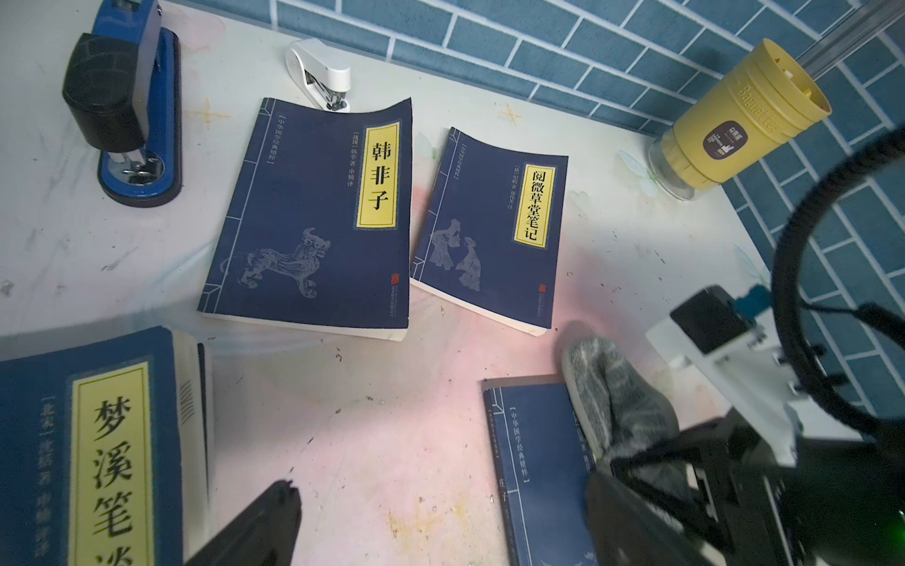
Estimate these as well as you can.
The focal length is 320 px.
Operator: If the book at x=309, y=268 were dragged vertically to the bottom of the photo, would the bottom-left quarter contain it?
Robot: yes
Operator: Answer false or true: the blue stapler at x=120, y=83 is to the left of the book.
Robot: true
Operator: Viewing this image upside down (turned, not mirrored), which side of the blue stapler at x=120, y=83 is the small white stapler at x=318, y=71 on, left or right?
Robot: left
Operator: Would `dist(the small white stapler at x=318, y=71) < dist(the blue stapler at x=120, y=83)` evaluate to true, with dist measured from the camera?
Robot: no
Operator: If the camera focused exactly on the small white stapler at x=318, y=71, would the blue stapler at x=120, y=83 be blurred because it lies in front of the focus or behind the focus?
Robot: in front of the focus
